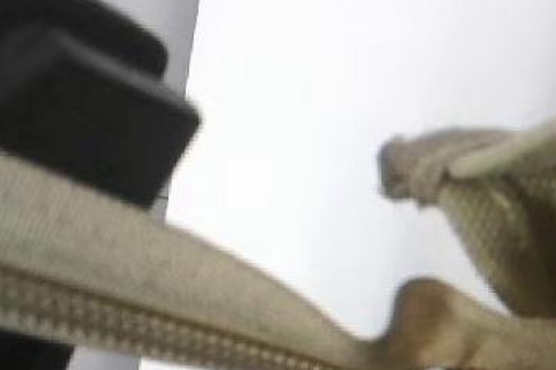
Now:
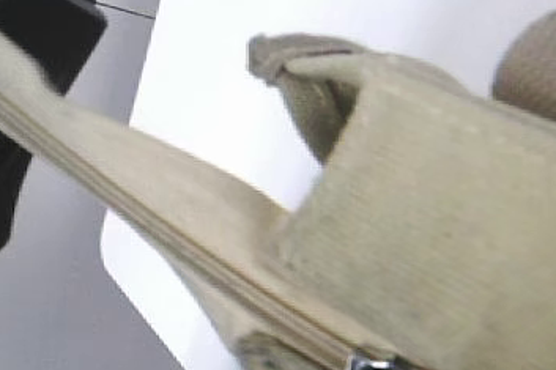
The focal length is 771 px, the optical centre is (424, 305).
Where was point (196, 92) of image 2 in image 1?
[223, 239]
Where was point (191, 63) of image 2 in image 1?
[216, 211]
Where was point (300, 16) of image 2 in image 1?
[333, 145]
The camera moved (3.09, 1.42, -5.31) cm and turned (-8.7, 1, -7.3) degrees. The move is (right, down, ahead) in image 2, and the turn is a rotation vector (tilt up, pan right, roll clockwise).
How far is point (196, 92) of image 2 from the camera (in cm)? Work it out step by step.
Match in image 1: (223, 239)
Lens distortion: small
Corrected for the turn = (223, 239) rotated by (8.7, -1, 7.3) degrees = (221, 91)
Parallax in x = 221 - 196 = 25 px
Pixels from centre = 221 - 424 = -203 px
Depth = (focal length * move right - pixels from centre * move ahead) / parallax = (771 * 3.09 - (-203) * (-5.31)) / 25 = (2382.39 - 1077.93) / 25 = 1304.46 / 25 = 52.2 cm
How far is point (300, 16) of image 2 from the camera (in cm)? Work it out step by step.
Match in image 1: (333, 145)
Lens distortion: small
Corrected for the turn = (333, 145) rotated by (8.7, -1, 7.3) degrees = (345, 6)
Parallax in x = 345 - 300 = 45 px
Pixels from centre = 345 - 424 = -79 px
Depth = (focal length * move right - pixels from centre * move ahead) / parallax = (771 * 3.09 - (-79) * (-5.31)) / 45 = (2382.39 - 419.49) / 45 = 1962.9 / 45 = 43.6 cm
